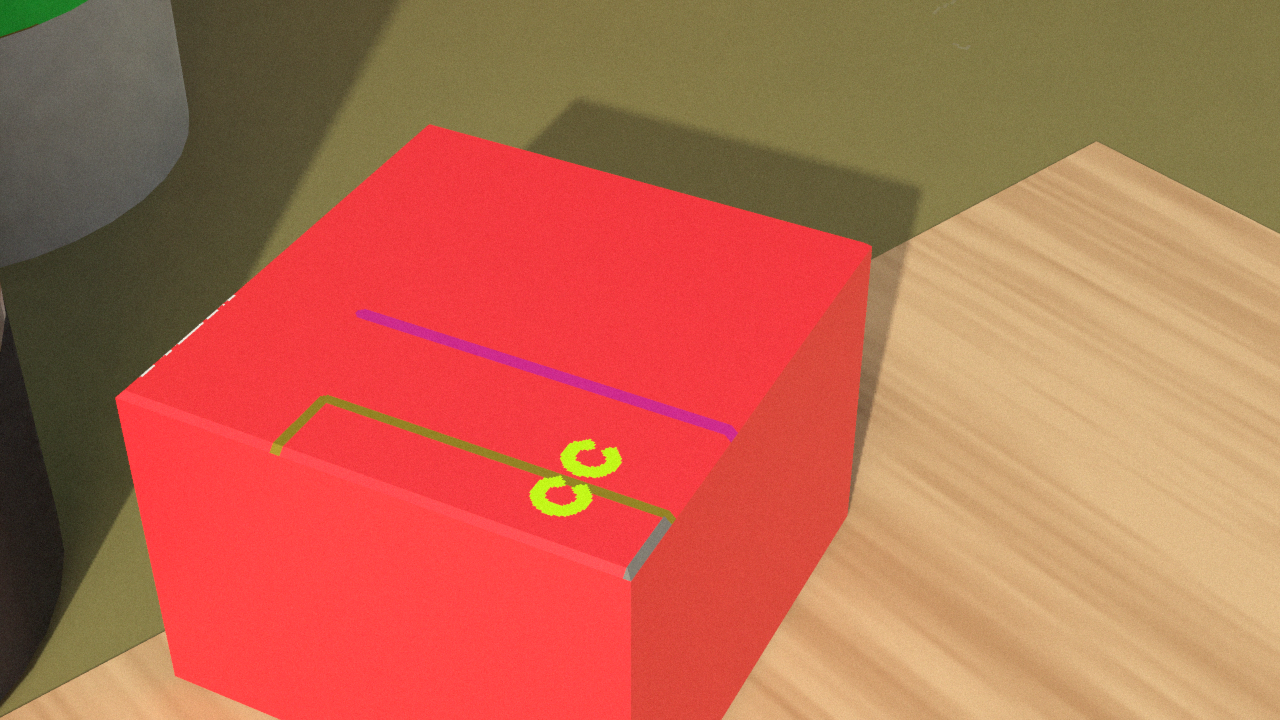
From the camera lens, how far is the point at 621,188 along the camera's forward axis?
9.68 inches

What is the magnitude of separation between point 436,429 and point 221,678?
0.052 m

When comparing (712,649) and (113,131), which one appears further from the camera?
(113,131)

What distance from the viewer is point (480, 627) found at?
206 millimetres

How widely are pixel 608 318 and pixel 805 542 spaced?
4.5cm

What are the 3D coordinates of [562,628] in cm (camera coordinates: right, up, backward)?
(-0.8, -2.8, -20.0)

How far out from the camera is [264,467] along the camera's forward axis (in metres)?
0.208

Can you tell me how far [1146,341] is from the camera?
0.298m

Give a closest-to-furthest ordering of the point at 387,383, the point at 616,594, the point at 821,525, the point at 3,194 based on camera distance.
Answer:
the point at 616,594 → the point at 387,383 → the point at 821,525 → the point at 3,194

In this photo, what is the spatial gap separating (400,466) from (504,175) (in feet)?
0.191

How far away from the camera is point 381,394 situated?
0.697 ft

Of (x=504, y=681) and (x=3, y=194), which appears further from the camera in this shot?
(x=3, y=194)

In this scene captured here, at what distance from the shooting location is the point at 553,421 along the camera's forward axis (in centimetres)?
20.9

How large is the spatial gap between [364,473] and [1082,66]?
0.705ft

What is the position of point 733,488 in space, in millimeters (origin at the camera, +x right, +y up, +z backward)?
(10, -14, -213)

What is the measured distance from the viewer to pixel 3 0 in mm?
292

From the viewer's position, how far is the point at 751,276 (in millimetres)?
230

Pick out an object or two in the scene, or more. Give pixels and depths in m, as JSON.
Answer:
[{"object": "box", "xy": [502, 448], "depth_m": 0.205}]
